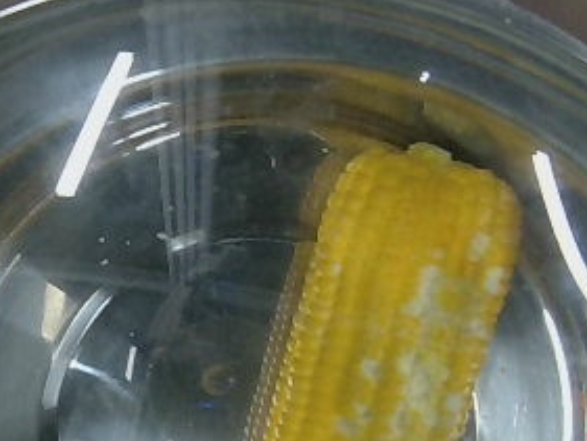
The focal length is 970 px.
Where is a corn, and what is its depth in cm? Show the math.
Pixel: (404, 287)
Opposite edges: (295, 302), (481, 367)
Size in pixels = √((481 - 295)² + (367 - 302)²) = 197 px
Actual size ≈ 5.0 cm
Distance from the camera = focal length · actual size / size in pixels = 970 · 5.0 / 197 = 24.6 cm
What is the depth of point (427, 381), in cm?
24.8
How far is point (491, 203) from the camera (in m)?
0.238
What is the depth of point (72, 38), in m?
0.196
